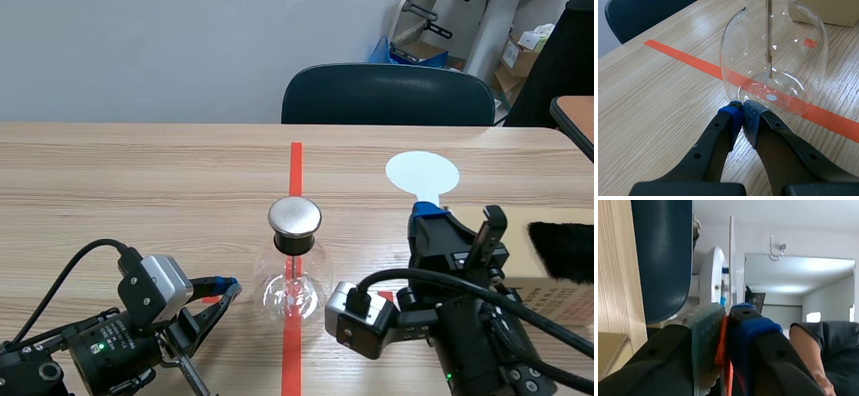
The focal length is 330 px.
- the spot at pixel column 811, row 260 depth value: 2.7 metres.
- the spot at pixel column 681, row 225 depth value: 0.6 metres.
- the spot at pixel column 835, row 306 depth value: 3.0 metres.
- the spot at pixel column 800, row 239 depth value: 2.7 metres.
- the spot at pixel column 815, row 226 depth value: 2.6 metres.
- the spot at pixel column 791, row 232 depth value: 2.7 metres.
